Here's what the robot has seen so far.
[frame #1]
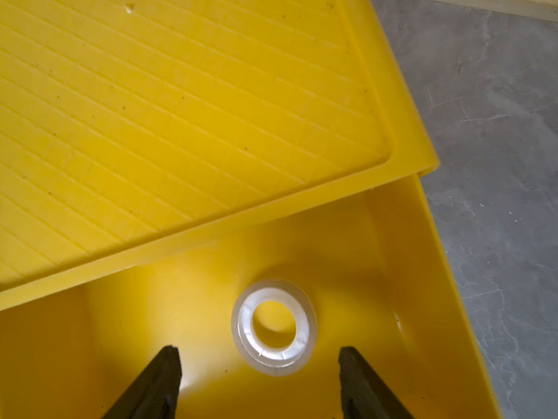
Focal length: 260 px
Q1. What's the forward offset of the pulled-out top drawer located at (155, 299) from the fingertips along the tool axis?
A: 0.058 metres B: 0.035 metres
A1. A

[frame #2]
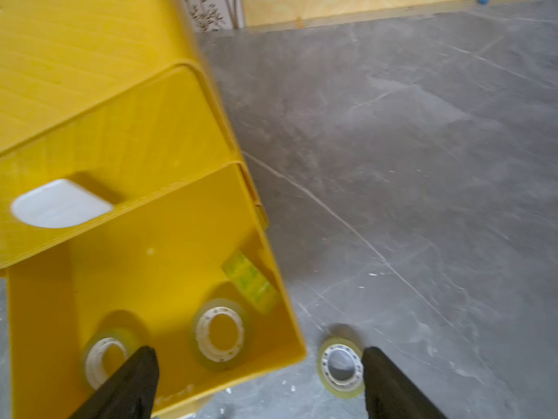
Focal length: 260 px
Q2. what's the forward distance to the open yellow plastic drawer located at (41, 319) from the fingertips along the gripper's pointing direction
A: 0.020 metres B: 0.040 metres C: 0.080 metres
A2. C

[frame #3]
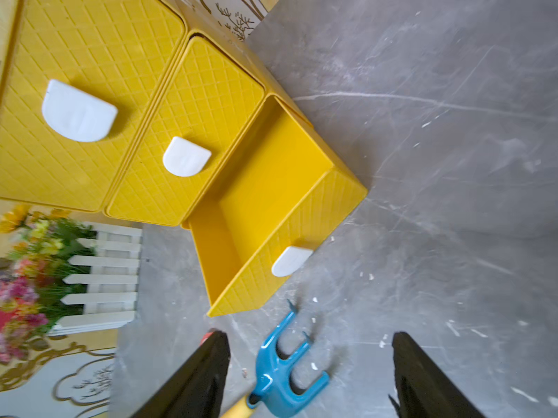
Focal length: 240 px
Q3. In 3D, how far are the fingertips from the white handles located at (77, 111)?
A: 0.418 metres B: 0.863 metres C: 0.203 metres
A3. C

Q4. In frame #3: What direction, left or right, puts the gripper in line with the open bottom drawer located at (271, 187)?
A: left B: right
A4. A

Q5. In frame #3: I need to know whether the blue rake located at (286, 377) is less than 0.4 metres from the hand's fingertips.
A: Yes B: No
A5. A

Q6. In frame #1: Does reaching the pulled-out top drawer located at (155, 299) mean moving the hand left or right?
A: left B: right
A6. A

